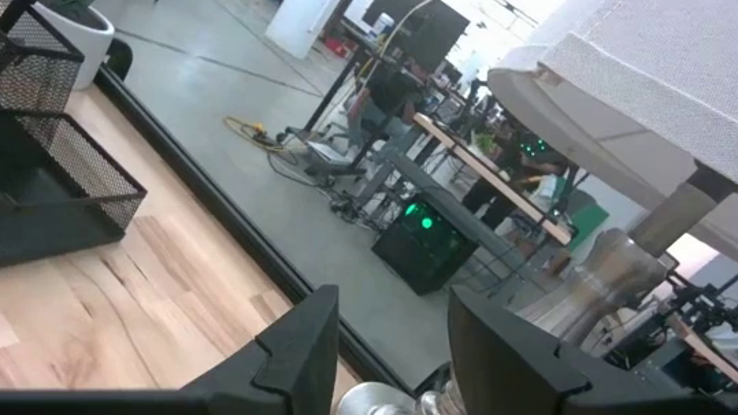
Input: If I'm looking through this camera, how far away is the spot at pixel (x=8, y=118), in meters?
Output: 0.317 meters
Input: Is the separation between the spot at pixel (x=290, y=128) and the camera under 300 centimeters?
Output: no
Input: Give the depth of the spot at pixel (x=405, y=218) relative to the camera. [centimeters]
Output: 281.9 centimeters
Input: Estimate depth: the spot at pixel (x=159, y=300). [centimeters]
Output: 33.0 centimeters
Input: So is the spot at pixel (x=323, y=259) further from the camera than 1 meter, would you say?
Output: yes
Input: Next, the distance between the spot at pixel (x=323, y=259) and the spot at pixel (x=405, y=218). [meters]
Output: 0.653 meters
